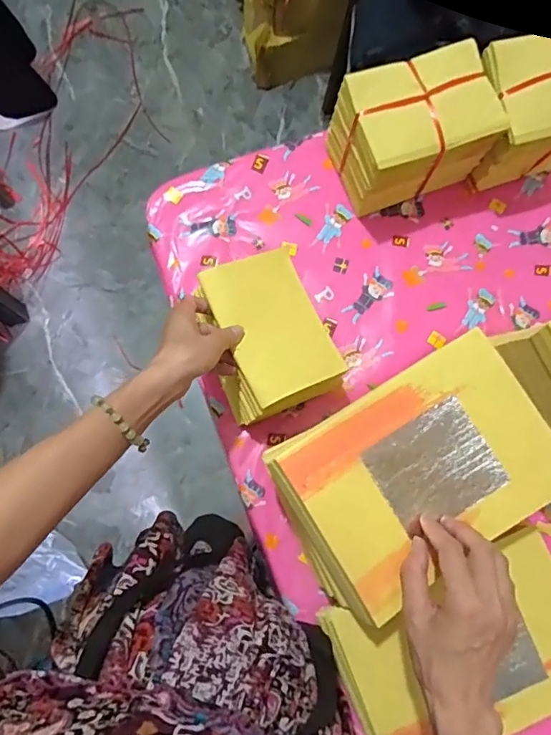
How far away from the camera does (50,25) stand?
1539 mm

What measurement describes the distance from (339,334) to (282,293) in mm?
133

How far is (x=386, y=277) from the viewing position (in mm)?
679

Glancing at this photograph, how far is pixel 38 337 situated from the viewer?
1.39 metres

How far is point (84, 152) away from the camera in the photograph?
148.1 cm

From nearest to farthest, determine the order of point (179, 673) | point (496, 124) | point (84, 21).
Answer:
point (179, 673)
point (496, 124)
point (84, 21)

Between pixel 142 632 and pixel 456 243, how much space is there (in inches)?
23.21

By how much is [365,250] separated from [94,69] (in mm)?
1286

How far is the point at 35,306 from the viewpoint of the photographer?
141.1 centimetres

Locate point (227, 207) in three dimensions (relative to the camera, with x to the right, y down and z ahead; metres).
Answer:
(-0.064, -0.214, 0.687)

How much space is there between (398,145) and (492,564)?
444 millimetres

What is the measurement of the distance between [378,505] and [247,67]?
155.6 centimetres

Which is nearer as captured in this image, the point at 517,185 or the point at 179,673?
the point at 179,673

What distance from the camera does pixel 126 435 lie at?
426 mm

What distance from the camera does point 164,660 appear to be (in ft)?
1.29

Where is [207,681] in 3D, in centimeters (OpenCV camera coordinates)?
(-5.1, 23.5, 38.5)

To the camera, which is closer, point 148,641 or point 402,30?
point 148,641

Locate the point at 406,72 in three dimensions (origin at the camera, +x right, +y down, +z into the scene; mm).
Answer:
(151, -340, 593)

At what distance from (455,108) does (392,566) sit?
0.50 m

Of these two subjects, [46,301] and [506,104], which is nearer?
[506,104]

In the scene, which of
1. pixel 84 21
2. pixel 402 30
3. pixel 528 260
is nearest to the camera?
pixel 528 260

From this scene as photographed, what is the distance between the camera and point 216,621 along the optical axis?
44.1 centimetres

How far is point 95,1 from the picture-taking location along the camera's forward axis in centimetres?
157.1
